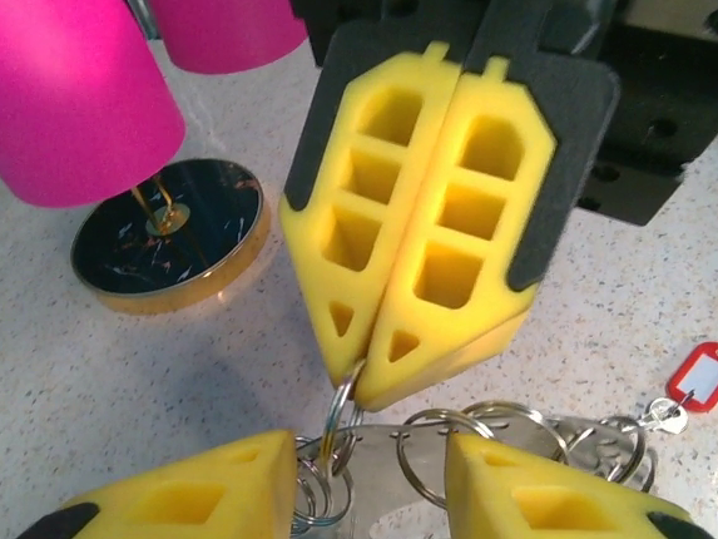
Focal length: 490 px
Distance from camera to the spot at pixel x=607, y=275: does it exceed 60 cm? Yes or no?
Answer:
No.
